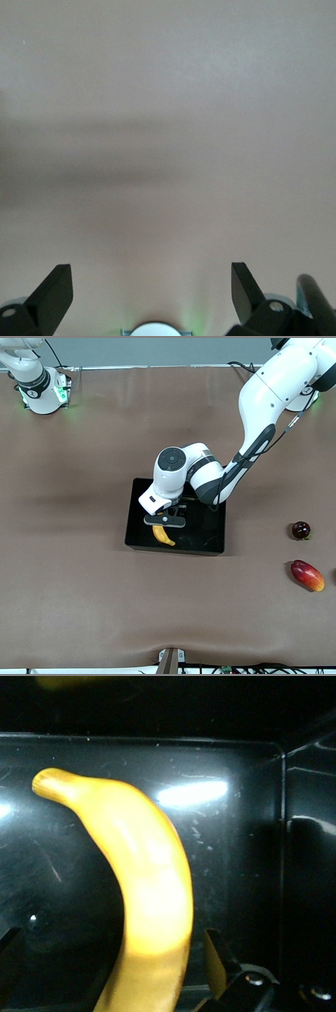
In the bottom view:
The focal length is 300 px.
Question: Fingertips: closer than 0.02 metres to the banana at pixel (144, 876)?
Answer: No.

